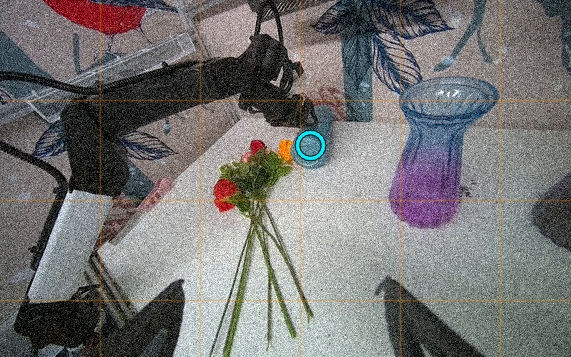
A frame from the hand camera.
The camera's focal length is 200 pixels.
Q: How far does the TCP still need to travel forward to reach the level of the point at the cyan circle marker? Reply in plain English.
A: The forward distance from the fingertips along the approach axis to the point at the cyan circle marker is 420 mm.
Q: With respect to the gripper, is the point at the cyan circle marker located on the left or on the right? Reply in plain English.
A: Relative to my fingers, the point at the cyan circle marker is on my right.
